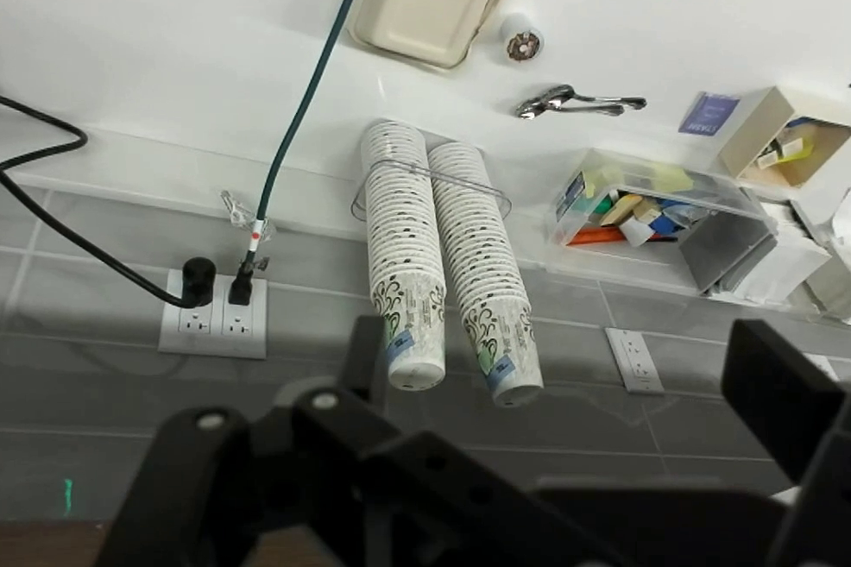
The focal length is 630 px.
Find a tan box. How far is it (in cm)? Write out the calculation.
Location: (784, 104)
Edges: (759, 182), (819, 97)
Span in pixels = sqrt((819 - 759)^2 + (182 - 97)^2) = 104 px
Real span ≈ 16.0 cm
Distance = focal length * real span / span in pixels = 630 * 16.0 / 104 = 96.9 cm
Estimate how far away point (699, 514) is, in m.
0.090
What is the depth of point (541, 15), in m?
0.783
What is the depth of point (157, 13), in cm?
72.2
